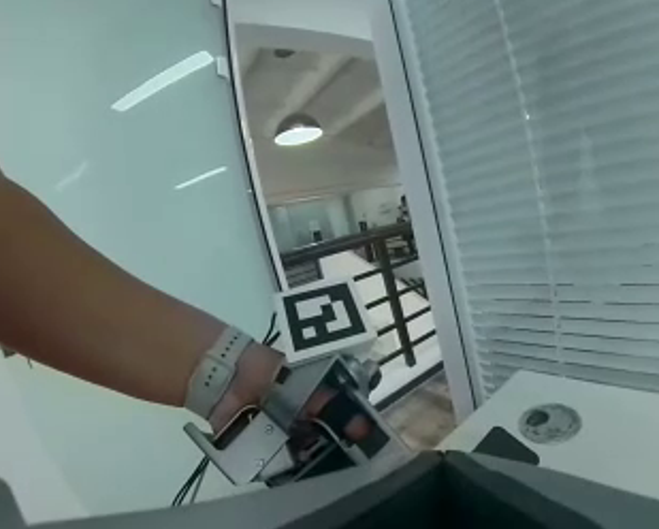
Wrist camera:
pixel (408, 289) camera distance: 204.7 cm.
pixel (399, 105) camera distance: 46.9 cm.
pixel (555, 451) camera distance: 22.1 cm.
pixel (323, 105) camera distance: 230.7 cm.
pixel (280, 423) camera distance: 20.3 cm.
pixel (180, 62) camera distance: 116.8 cm.
